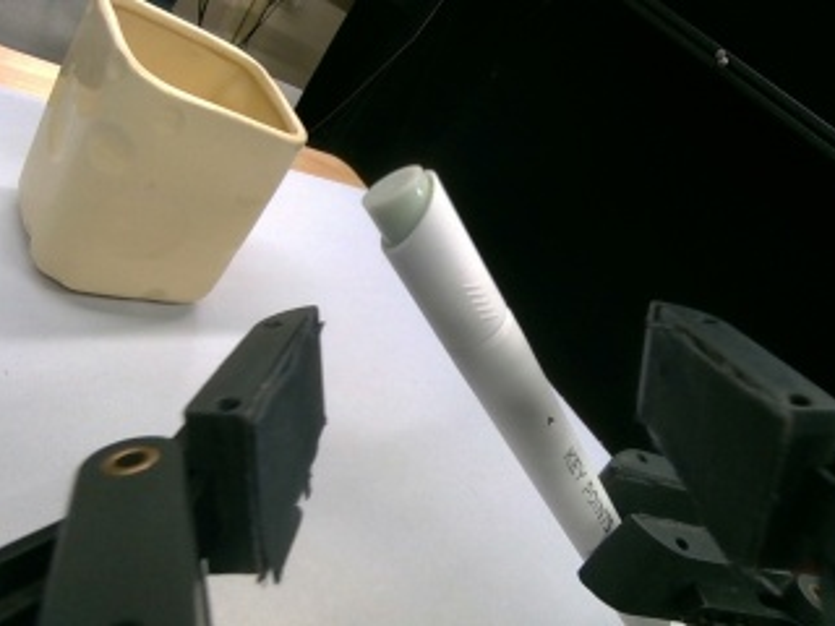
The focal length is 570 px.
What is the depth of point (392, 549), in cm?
26.0
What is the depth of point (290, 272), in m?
0.38
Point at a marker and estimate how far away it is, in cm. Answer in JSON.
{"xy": [431, 251], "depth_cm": 8.4}
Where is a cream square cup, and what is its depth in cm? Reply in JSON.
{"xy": [170, 139], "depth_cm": 20.9}
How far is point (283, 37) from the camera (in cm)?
154.6
